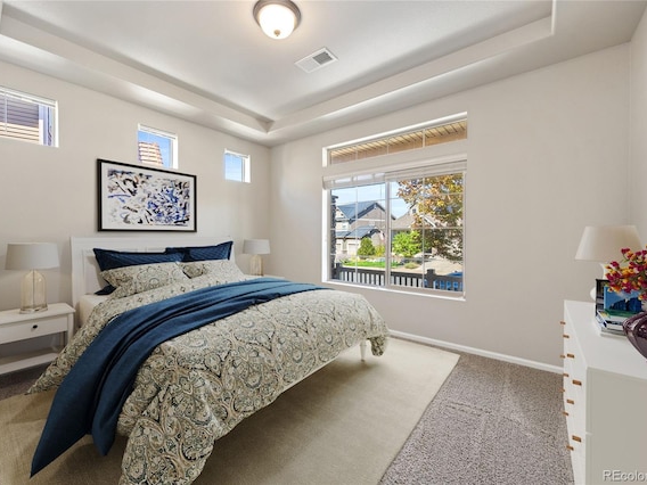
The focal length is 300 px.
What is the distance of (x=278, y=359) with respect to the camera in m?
1.75

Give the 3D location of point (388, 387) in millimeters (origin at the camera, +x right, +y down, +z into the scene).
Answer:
(519, 1166, 2435)

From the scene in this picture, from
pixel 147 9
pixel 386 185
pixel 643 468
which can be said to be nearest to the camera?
pixel 643 468

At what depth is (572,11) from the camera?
213 centimetres

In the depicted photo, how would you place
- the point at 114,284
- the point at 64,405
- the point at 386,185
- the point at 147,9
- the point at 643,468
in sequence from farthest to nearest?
the point at 386,185
the point at 114,284
the point at 147,9
the point at 64,405
the point at 643,468

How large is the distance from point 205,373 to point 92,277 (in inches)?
91.5

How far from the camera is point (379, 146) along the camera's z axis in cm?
390

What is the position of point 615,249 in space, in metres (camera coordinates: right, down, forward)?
(1.65, 0.04, 1.77)

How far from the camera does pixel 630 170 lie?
2438 millimetres

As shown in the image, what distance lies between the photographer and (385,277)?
3.92 m

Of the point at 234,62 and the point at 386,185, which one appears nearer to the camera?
the point at 234,62

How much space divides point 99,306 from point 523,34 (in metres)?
3.89

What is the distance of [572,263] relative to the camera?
2.65 m

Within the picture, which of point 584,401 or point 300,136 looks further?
point 300,136

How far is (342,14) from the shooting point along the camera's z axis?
230 cm

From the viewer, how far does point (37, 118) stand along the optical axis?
2.74m

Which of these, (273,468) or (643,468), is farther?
(273,468)

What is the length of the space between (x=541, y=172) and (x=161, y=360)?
3280 mm

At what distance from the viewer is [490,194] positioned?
9.97ft

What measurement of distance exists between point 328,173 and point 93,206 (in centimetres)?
281

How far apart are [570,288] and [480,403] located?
1.31 metres

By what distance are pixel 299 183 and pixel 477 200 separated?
2.48 m

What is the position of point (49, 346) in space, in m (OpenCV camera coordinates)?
(-2.58, 0.98, 2.72)
